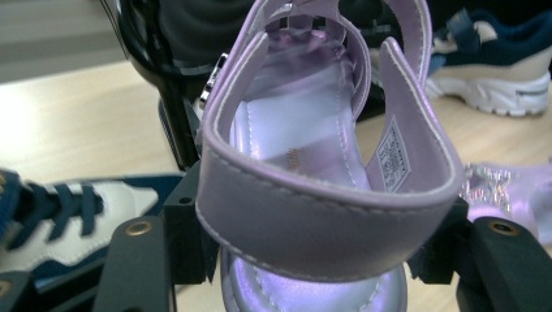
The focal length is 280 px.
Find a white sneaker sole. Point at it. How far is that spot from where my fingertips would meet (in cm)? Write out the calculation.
Where the fingertips would meet: at (302, 172), depth ≈ 11.2 cm
White sneaker sole: at (503, 98), depth ≈ 32.4 cm
Forward = object depth − fingertip depth = 32.4 − 11.2 = 21.2 cm
Right of the fingertips ≈ 25.4 cm
Down from the fingertips ≈ -7.3 cm
Total distance = √(forward² + right² + down²) = √(21.2² + 25.4² + (-7.3)²) = 33.9 cm
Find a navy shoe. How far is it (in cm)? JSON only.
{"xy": [491, 56], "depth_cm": 30.8}
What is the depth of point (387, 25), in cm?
24.9
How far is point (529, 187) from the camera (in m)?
0.250
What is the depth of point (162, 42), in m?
0.194
